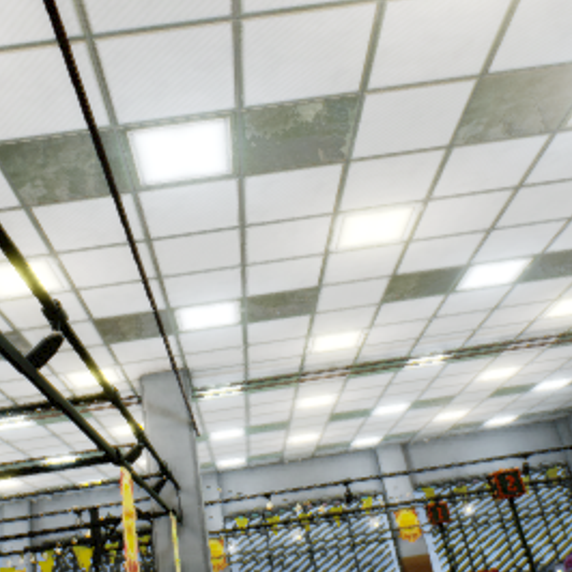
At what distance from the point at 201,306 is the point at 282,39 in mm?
4353

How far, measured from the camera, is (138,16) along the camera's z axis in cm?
381

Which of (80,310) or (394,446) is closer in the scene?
(80,310)

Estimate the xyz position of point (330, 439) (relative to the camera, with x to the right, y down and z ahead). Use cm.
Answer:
(100, 371, 1760)

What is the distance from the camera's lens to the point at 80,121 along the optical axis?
457cm

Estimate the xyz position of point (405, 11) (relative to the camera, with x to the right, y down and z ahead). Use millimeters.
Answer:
(728, -1718, 4233)

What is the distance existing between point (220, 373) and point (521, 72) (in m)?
6.92

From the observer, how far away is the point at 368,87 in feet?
15.9

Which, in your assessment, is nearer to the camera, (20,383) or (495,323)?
(20,383)

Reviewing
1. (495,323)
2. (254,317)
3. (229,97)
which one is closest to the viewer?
(229,97)

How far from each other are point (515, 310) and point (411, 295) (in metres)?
2.18

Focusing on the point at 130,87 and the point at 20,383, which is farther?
the point at 20,383

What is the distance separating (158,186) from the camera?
552 cm

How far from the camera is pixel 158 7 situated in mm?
3781

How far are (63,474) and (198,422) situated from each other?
466 centimetres

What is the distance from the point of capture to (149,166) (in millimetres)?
5237

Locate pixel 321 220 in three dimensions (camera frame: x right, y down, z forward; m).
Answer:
(0.31, -0.65, 6.63)

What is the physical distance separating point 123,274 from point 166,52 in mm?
3215

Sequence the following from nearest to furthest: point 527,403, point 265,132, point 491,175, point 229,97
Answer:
point 229,97 < point 265,132 < point 491,175 < point 527,403

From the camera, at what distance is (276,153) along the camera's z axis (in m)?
5.42

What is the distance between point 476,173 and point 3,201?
13.5ft

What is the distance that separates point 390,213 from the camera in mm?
6774

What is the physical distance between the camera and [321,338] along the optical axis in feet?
32.9
